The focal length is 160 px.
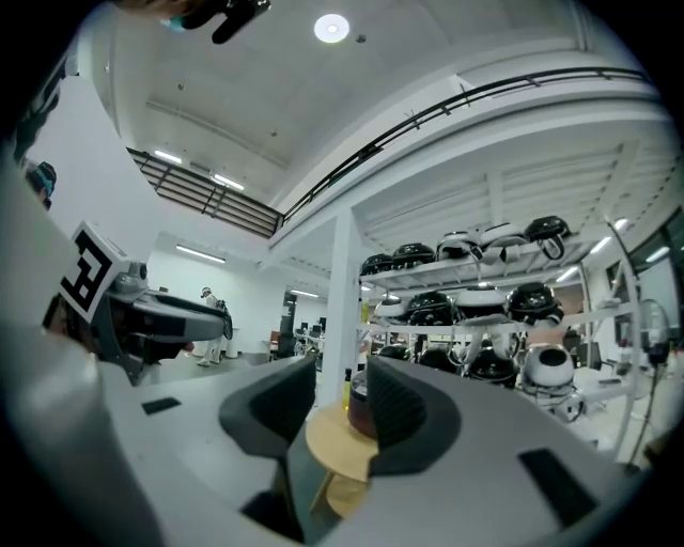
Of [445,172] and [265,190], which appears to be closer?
[445,172]

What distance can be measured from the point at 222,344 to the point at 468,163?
17.048ft

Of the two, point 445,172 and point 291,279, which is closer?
point 445,172

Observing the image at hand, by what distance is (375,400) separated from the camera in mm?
94

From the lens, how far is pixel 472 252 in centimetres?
83.2

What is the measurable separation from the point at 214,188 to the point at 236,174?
234.0 cm

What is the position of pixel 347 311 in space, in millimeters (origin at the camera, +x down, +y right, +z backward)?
(318, 53, -1385)

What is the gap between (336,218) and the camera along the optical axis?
6.203 ft

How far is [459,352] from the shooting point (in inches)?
31.43

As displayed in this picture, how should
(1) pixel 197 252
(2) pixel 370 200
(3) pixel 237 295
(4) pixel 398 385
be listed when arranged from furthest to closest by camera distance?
1. (3) pixel 237 295
2. (1) pixel 197 252
3. (2) pixel 370 200
4. (4) pixel 398 385

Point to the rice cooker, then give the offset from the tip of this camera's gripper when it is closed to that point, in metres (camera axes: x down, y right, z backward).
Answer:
[358, 407], offset (0.400, 0.064, -0.352)

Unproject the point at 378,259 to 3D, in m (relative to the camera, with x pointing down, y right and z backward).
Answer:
(-0.141, 0.325, -1.388)

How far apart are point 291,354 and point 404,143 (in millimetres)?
4676

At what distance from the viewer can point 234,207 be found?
310.1 cm

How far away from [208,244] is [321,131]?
12.428 ft

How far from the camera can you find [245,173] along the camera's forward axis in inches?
174.71

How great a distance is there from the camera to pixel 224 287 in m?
3.700

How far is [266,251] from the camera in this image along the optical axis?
3.522 m
